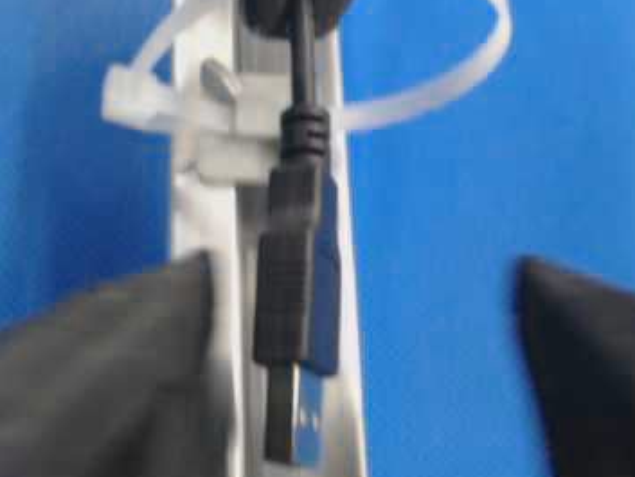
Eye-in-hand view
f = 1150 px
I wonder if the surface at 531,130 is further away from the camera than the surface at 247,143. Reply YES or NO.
YES
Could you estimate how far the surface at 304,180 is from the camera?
About 14.8cm from the camera.
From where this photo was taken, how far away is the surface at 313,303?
The camera is 14.0cm from the surface at 313,303.
